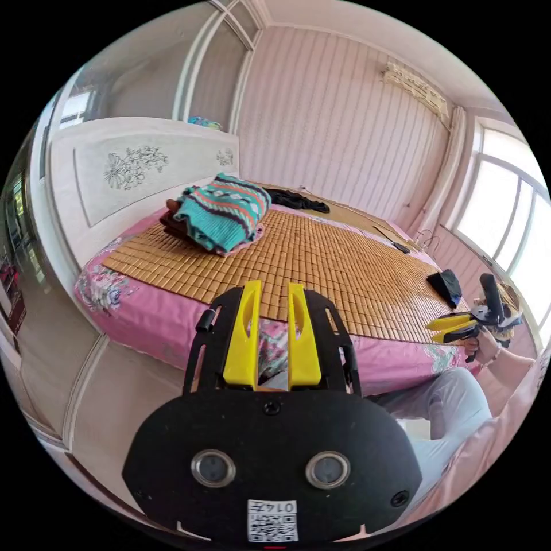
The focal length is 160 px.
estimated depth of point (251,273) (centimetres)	49.7
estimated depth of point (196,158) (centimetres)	89.5
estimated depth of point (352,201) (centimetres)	183.7
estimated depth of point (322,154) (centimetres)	151.5
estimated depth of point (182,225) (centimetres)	47.6
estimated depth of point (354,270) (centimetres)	63.9
